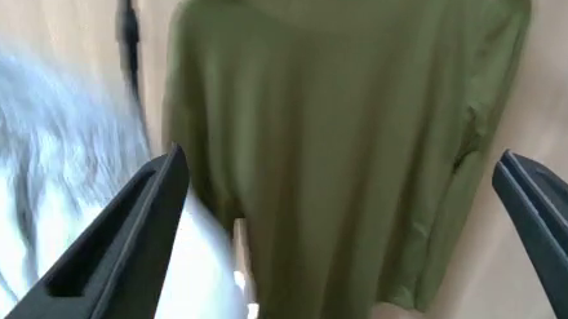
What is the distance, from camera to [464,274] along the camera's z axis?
0.784 m

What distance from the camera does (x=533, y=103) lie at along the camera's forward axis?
1.933 feet

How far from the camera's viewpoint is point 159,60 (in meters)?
0.860

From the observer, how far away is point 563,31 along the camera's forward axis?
531 millimetres

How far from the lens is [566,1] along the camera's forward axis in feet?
1.689
